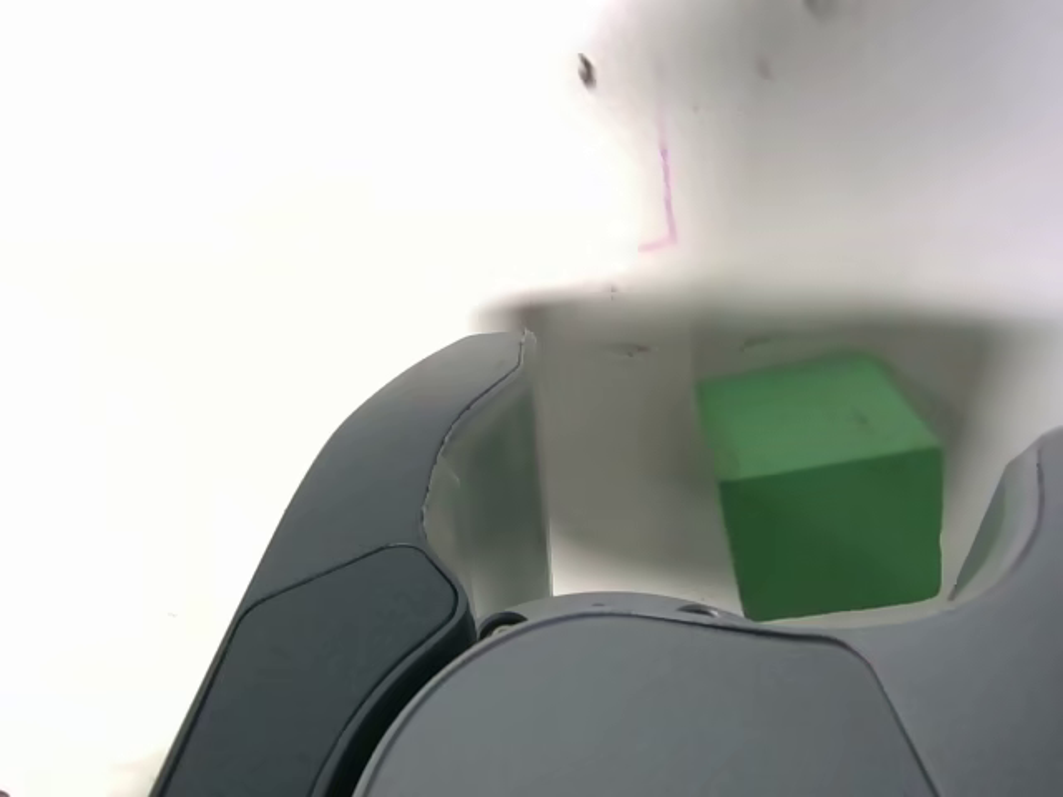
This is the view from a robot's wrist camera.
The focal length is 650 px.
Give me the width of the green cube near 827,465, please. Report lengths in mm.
37 mm.
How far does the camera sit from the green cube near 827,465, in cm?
11 cm.
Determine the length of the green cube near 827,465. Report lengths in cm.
5 cm.
